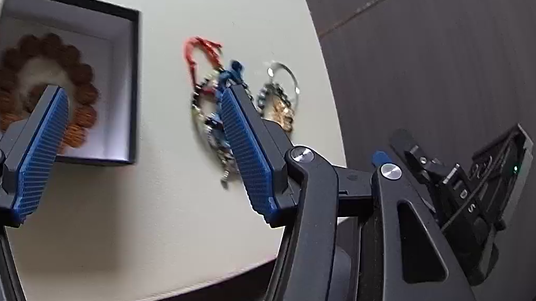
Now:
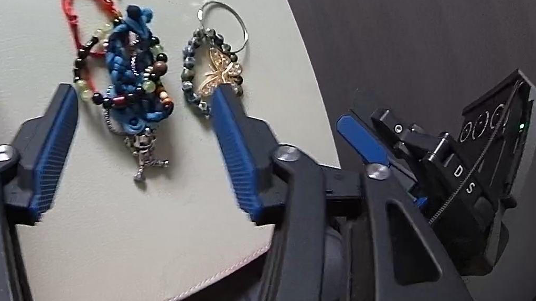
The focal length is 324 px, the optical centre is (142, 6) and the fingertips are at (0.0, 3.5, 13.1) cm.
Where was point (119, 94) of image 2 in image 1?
[222, 120]
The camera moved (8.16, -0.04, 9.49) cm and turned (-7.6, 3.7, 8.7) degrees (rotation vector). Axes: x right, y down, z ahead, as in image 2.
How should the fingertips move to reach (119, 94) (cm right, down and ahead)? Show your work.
In image 1: (222, 120)
Lens distortion: too large to triangulate
Estimated depth ≈ 20.0 cm
Right of the camera ≈ -1.4 cm
Down from the camera ≈ 5.6 cm
Offset = (right, down, depth) - fingertips = (-1.4, 5.6, 20.0) - (0.0, 3.5, 13.1) = (-1.4, 2.1, 6.9) cm
Would the fingertips close on that exact spot? no
